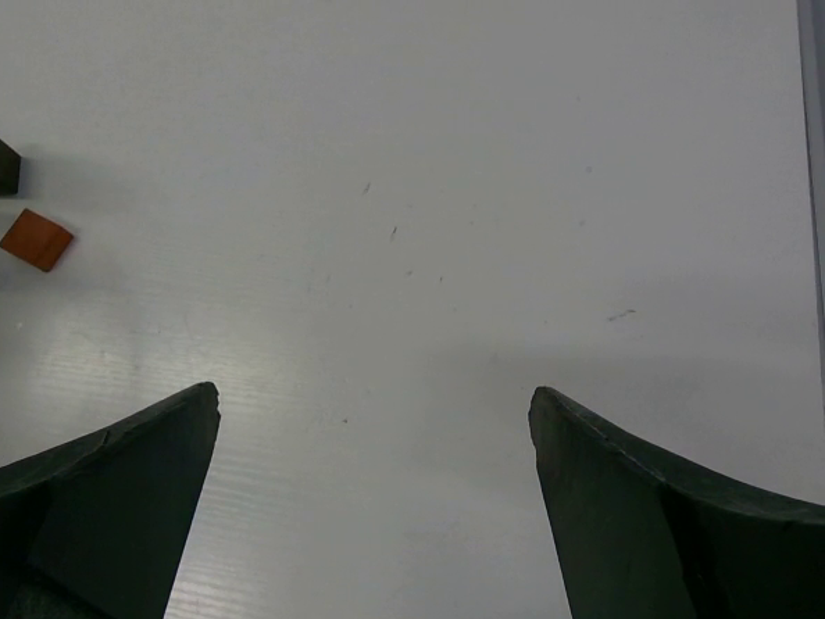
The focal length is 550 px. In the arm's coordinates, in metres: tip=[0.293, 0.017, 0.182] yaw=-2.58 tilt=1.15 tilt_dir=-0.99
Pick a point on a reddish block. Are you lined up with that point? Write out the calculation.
Reddish block: at (36, 239)
Going straight down, the gripper lands at: (395, 443)
Gap right in the picture ≈ -0.224 m
Gap up in the picture ≈ 0.123 m
Picture right, in the arm's axes = (cos(yaw), sin(yaw)) = (cos(-2.58), sin(-2.58)) = (-0.846, -0.533)
Picture up, in the arm's axes = (-sin(yaw), cos(yaw)) = (0.533, -0.846)
Move = gap right × picture right + gap up × picture up = -0.224 × (-0.846, -0.533) + 0.123 × (0.533, -0.846) = (0.255, 0.015) m
New position = tip + move = (0.293, 0.017) + (0.255, 0.015) = (0.548, 0.032) m
Length of the move = √(0.255² + 0.015²) = 0.255 m
Lined up (within 0.02 m)? 0.255 ≥ 0.02, so no
